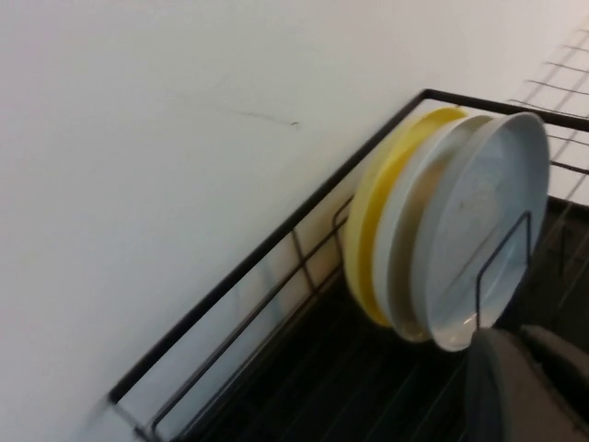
> Checking: how far is point (407, 237) from my camera right now?
42.7 cm, roughly.
> Is point (476, 352) farther from the camera than point (544, 389)? (Y/N)
Y.
> Please report the distance between the lens and point (479, 347).
The depth is 10.9 cm.
> Which lies at a shorter distance from the camera: point (454, 147) or point (575, 369)?
The closer one is point (575, 369).
> How far back from the lens is point (536, 412)?
8.1 cm.
> how far apart point (544, 389) and point (575, 369)
1.0 cm
